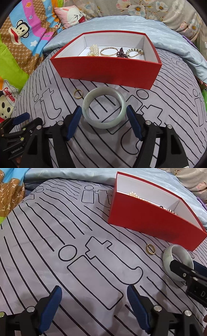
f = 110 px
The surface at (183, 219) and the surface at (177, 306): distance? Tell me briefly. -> roughly 15.0 centimetres
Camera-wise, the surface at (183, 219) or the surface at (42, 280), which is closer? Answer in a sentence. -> That's the surface at (42, 280).
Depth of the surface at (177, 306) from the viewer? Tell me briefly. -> 13.7 centimetres, roughly.
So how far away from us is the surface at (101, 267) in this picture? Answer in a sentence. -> The camera is 14.9 centimetres from the surface at (101, 267).
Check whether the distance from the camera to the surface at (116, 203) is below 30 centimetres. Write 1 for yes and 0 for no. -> 1
